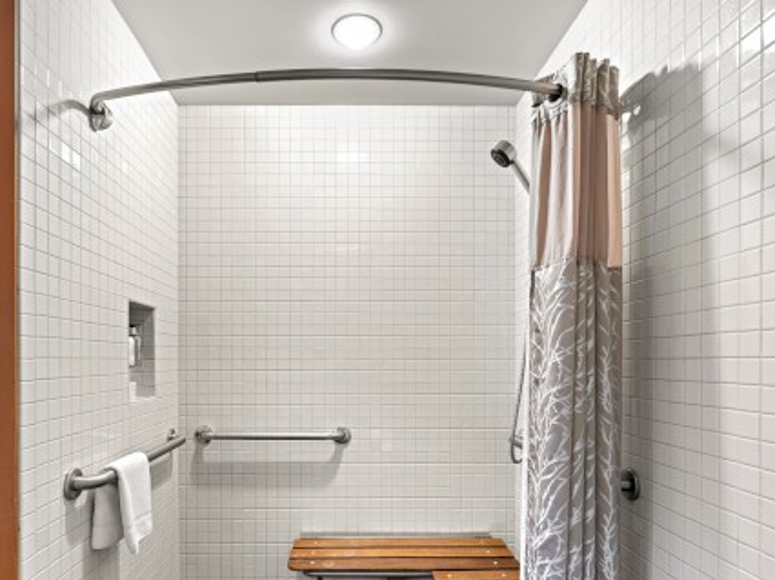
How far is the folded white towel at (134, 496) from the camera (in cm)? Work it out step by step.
Opposite edges: (122, 457), (139, 551)
Real size: about 29.1 cm
Size in the image = sqrt((139 - 122)^2 + (551 - 457)^2) = 96 px
Focal length: about 500 px
Depth = focal length * real size / size in the image = 500 * 29.1 / 96 = 151.6 cm
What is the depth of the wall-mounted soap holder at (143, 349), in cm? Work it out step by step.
Opposite edges: (141, 303), (142, 397)
Real size: about 37.0 cm
Size in the image = sqrt((142 - 141)^2 + (397 - 303)^2) = 94 px
Depth = focal length * real size / size in the image = 500 * 37.0 / 94 = 196.8 cm
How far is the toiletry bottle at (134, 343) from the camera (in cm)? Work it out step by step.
Opposite edges: (134, 324), (135, 367)
Real size: about 16.0 cm
Size in the image = sqrt((135 - 134)^2 + (367 - 324)^2) = 43 px
Depth = focal length * real size / size in the image = 500 * 16.0 / 43 = 186.0 cm
